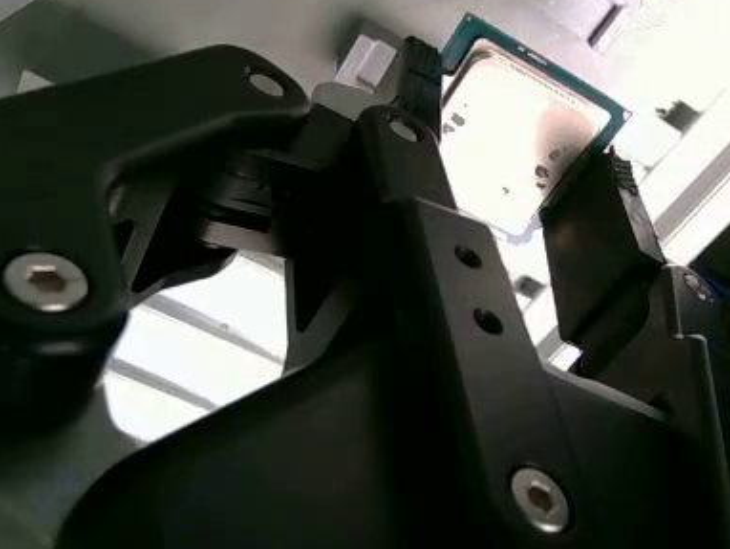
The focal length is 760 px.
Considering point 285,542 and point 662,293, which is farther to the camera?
point 662,293

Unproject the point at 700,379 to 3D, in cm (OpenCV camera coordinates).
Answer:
(4.5, 1.4, 9.7)

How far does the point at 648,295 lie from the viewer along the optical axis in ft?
0.416

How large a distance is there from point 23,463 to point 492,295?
5.2cm

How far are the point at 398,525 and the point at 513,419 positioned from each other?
16 millimetres

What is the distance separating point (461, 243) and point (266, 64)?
47 mm

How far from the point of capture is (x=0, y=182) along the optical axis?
3.12 inches

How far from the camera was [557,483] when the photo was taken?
0.072 meters

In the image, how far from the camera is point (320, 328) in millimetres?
113

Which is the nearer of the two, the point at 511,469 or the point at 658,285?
the point at 511,469

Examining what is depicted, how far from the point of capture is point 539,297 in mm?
273

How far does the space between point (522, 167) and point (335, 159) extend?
0.190 feet

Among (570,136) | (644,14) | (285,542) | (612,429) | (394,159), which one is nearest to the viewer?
(285,542)

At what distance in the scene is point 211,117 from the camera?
4.06 inches

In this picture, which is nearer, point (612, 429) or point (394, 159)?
point (612, 429)

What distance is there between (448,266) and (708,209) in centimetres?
18.5

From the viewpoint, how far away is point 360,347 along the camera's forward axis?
0.089 m

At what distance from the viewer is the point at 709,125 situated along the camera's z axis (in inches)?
8.94

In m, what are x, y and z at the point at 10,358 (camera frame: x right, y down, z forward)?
(-0.030, 0.007, 0.067)

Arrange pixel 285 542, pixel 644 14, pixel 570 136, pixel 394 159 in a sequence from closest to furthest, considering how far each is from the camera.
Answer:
pixel 285 542 → pixel 394 159 → pixel 570 136 → pixel 644 14

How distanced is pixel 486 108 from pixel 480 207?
0.85 inches

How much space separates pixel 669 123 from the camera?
23.0 centimetres

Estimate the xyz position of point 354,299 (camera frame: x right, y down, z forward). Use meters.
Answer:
(-0.001, 0.003, 0.105)
